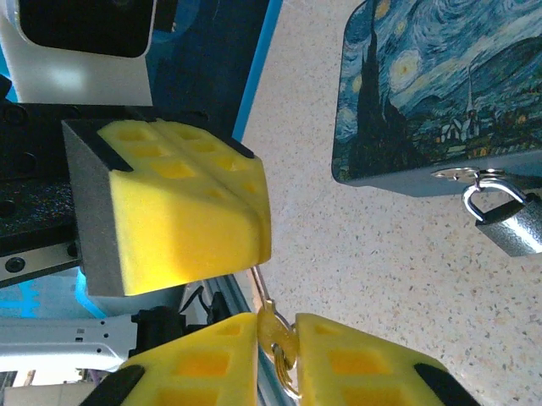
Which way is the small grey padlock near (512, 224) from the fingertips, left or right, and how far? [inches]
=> Approximately 4.8 inches right.
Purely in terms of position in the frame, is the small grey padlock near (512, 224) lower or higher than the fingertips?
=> In the frame, the small grey padlock near (512, 224) appears higher than the fingertips.
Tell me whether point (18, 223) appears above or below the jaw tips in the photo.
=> In the photo, point (18, 223) is above the jaw tips.
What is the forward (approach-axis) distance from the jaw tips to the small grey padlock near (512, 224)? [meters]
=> 0.079 meters.
